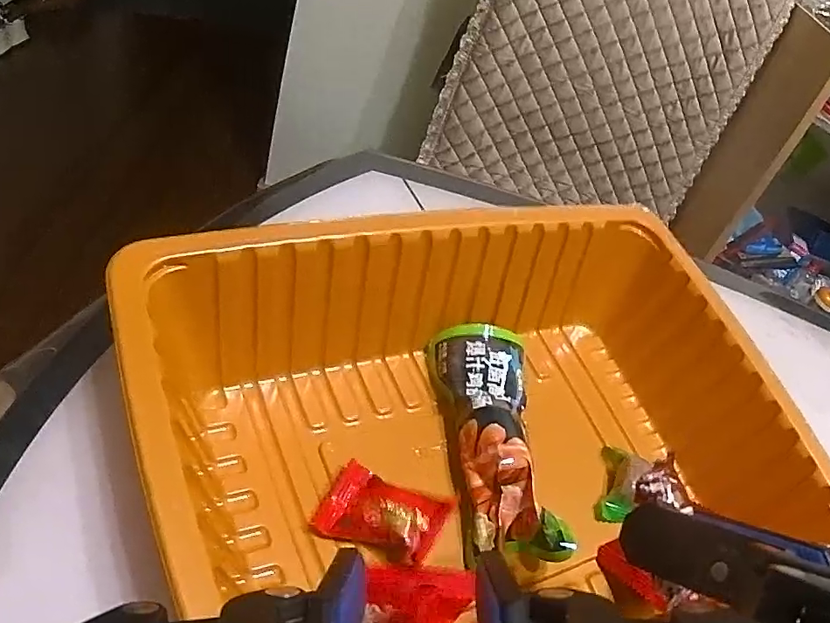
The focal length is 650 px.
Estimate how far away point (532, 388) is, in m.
0.320
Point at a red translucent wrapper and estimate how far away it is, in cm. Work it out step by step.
Pixel: (362, 508)
Edges: (327, 492), (436, 537)
Apparent size = √((436 - 327)² + (537 - 492)²) = 118 px
Actual size ≈ 4.5 cm
Depth = focal length · actual size / apparent size = 650 · 4.5 / 118 = 24.8 cm
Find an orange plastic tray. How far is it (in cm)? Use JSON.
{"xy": [269, 351], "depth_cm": 27.1}
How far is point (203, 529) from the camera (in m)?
0.179
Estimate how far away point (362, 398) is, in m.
0.289
